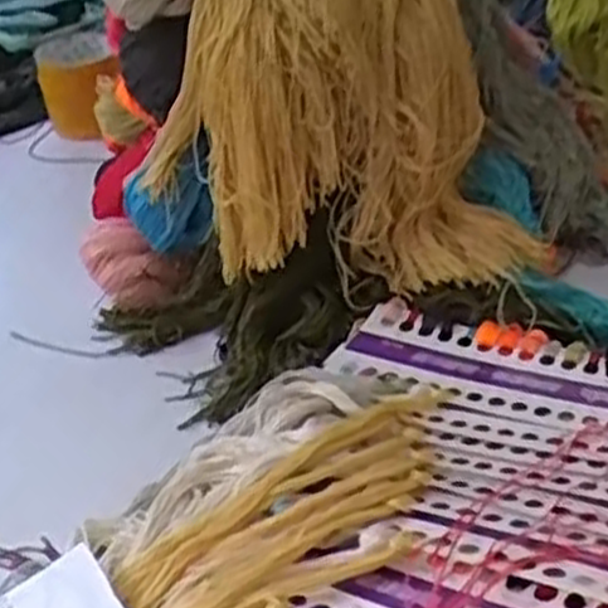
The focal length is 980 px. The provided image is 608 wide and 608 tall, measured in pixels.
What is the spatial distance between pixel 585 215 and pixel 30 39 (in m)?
0.664

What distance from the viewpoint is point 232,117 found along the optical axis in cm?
63.8

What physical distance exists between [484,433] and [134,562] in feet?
0.665

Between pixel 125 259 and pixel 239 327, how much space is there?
0.111 metres

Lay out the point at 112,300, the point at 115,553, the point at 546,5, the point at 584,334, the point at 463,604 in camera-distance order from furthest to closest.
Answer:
the point at 546,5, the point at 112,300, the point at 584,334, the point at 115,553, the point at 463,604

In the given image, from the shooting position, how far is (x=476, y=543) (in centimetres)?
45.8

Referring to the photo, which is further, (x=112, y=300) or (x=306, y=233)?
(x=112, y=300)

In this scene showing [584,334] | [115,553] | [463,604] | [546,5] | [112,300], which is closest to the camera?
[463,604]

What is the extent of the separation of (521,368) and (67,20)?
0.733m

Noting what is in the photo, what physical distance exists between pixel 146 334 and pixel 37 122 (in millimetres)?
411

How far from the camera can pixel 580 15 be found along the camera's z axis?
102.1cm

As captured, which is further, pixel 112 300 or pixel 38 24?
pixel 38 24

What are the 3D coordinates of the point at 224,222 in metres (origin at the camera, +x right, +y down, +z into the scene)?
(-0.055, -0.056, 0.674)

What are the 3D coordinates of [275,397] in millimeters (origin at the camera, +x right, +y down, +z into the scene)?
(-17, 55, 579)

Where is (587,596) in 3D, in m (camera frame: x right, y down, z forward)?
(0.120, 0.123, 0.419)

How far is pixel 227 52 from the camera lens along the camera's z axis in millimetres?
632

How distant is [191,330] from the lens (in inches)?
27.57

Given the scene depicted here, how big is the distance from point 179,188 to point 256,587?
13.17 inches

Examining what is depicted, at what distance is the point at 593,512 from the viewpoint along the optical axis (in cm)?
47.3

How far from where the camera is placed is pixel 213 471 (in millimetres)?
536

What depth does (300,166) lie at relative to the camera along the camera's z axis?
2.113 ft

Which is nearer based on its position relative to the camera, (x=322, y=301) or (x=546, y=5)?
(x=322, y=301)

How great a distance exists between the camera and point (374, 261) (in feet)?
2.234
